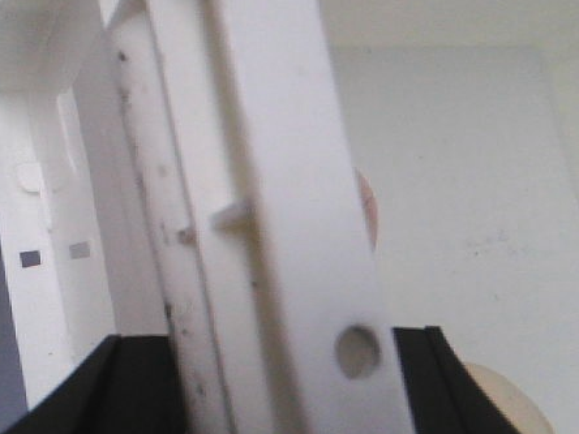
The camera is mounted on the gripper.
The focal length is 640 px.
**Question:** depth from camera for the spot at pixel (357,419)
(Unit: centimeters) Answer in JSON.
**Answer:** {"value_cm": 6.5}

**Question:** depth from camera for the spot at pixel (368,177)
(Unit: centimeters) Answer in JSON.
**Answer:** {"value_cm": 36.2}

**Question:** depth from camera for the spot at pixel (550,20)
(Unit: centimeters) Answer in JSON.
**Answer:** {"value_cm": 38.1}

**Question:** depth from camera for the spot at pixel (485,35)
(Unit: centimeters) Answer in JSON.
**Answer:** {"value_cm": 37.8}

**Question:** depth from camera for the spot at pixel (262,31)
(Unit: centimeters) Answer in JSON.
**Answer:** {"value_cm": 7.2}

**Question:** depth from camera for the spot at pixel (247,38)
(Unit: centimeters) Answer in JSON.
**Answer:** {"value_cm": 7.0}

